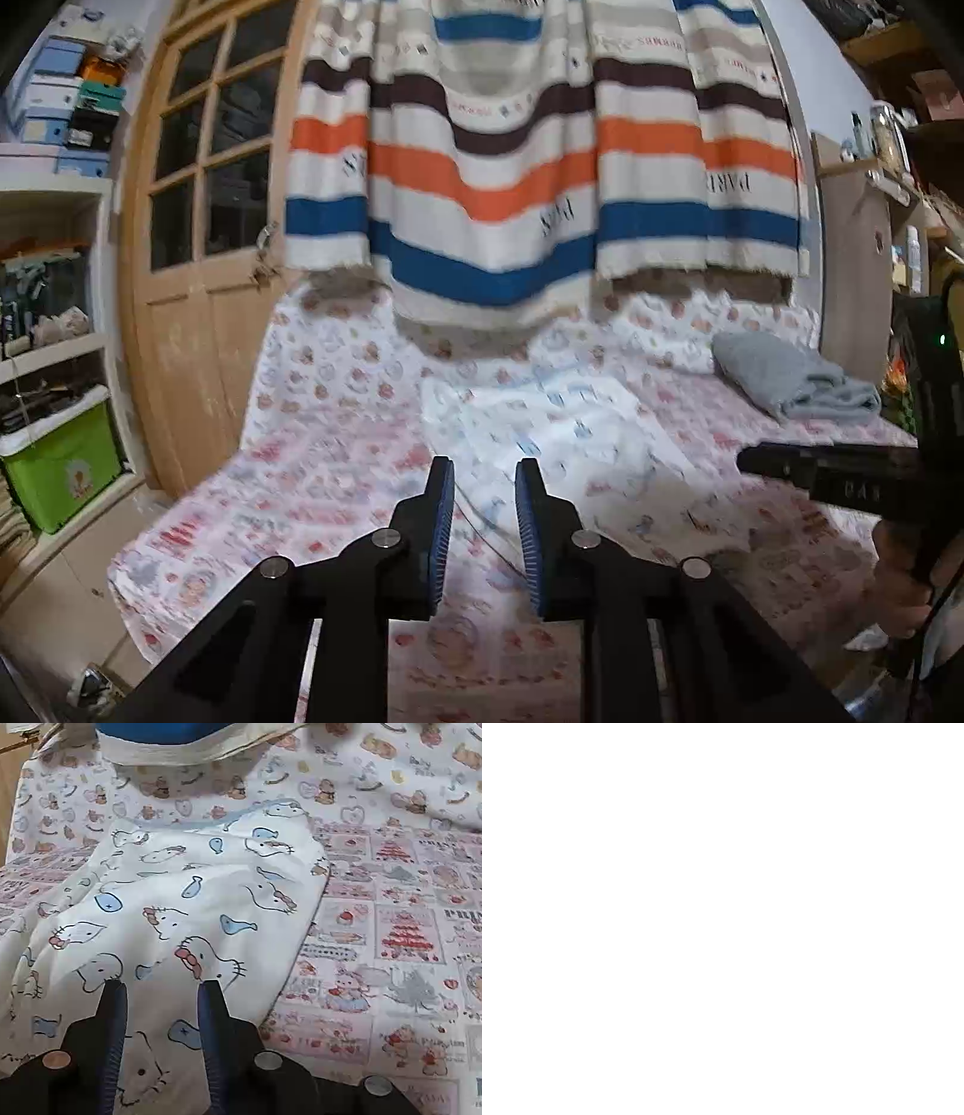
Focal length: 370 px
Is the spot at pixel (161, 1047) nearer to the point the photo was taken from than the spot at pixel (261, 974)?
yes

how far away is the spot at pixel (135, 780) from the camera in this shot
around 55.4 centimeters

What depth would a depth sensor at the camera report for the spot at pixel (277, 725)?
around 43.4 centimeters

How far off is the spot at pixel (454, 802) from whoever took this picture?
around 41.5 centimeters

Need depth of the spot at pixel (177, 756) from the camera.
around 44.0 centimeters

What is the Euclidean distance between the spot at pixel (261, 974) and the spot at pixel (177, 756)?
around 33.9 centimeters

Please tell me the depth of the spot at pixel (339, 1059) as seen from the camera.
around 17.4 centimeters

